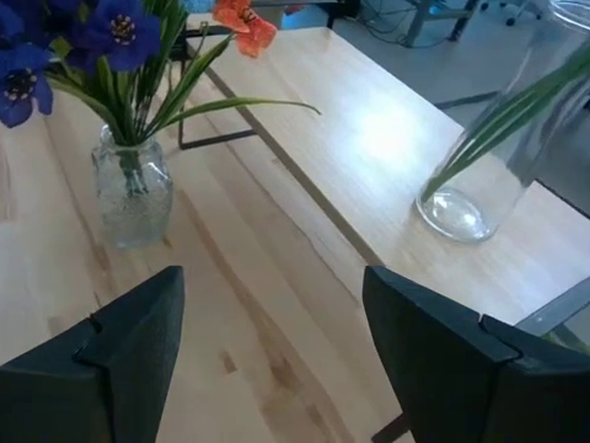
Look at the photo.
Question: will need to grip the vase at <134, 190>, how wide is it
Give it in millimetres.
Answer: Around 65 mm, I'd say.

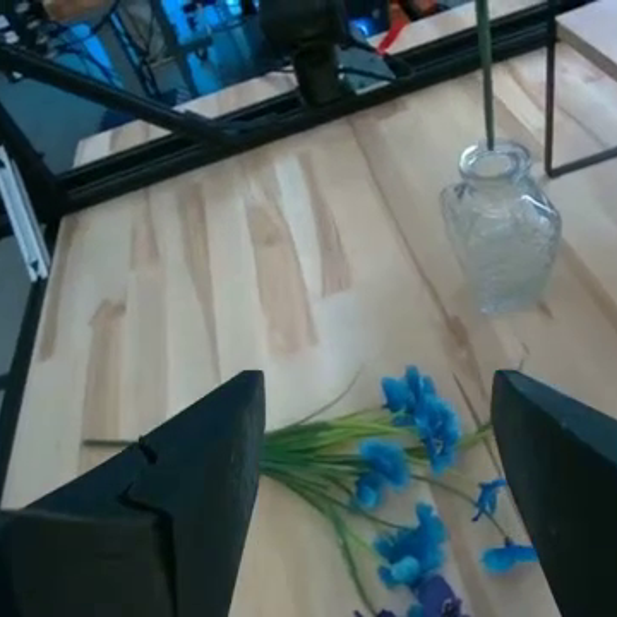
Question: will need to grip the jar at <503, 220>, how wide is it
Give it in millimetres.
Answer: Around 69 mm, I'd say.

